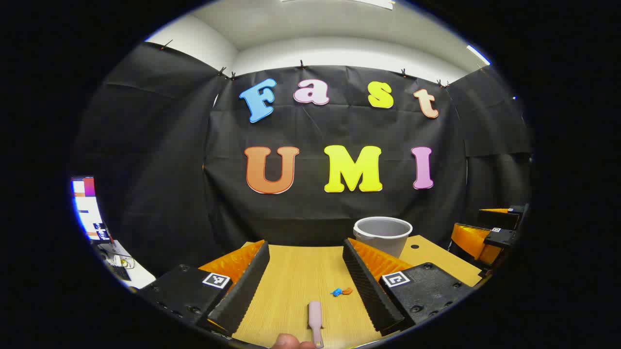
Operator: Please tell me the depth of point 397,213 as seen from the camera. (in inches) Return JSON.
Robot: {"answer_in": 27.9}
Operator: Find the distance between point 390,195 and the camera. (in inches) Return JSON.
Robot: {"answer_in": 28.4}
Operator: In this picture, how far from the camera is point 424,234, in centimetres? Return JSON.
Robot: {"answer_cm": 67.4}
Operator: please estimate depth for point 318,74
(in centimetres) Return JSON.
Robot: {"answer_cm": 85.9}
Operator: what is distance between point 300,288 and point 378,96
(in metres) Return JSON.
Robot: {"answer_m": 1.252}
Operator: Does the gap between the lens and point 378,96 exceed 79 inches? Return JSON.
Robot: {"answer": false}
